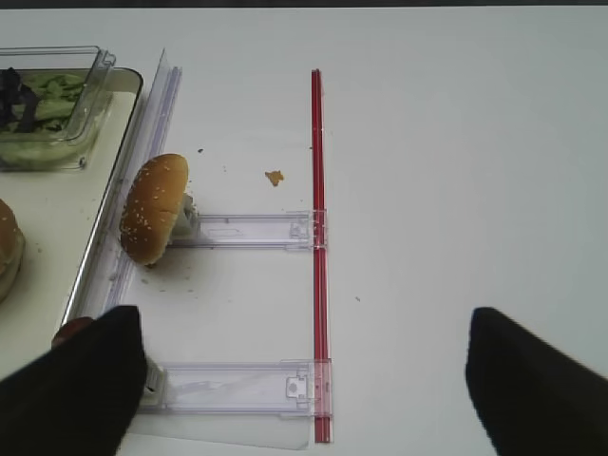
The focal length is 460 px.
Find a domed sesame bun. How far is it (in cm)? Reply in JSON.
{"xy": [153, 206], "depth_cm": 32.4}
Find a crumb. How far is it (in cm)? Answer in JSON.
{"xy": [275, 176], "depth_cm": 44.5}
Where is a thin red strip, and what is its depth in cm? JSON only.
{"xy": [321, 346], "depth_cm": 34.4}
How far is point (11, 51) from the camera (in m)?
0.512
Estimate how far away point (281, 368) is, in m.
0.334
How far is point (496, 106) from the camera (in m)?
0.501
